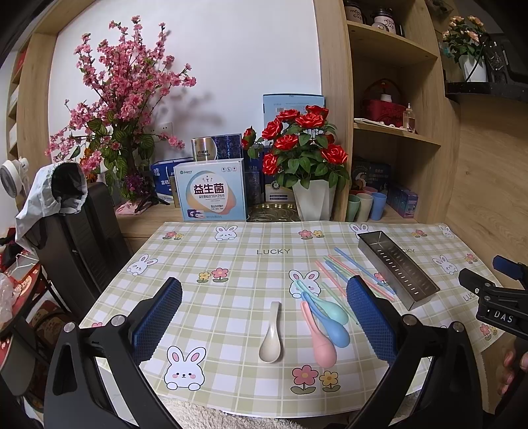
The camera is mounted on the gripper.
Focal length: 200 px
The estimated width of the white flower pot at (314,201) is 134 mm.
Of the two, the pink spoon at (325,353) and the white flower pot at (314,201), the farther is the white flower pot.
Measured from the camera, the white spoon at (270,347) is 292 mm away.
